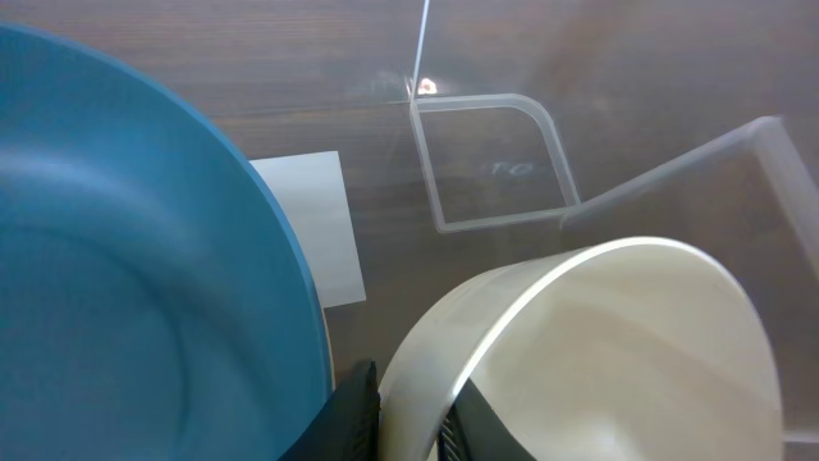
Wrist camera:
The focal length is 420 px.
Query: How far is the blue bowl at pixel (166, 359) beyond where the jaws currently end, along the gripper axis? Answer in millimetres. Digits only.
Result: 34
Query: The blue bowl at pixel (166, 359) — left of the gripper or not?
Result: yep
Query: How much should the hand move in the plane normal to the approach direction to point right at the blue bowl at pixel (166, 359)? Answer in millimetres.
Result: 81 left; 27 down
